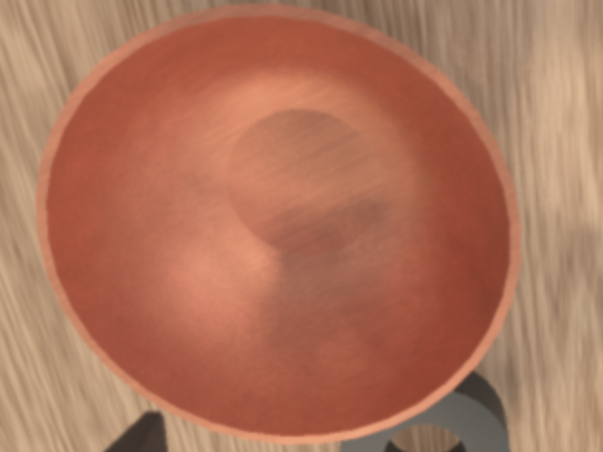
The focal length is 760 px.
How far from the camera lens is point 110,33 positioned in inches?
10.21

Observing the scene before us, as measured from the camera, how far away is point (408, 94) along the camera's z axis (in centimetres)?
23.2

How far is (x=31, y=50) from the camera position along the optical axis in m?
0.266

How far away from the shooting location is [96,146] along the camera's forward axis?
0.237m

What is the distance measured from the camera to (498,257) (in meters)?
0.222

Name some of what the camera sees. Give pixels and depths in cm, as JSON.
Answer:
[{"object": "bowl", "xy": [278, 223], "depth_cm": 27.5}]

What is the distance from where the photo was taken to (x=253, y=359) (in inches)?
10.64

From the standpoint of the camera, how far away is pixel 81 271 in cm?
24.5

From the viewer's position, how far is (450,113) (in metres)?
0.219
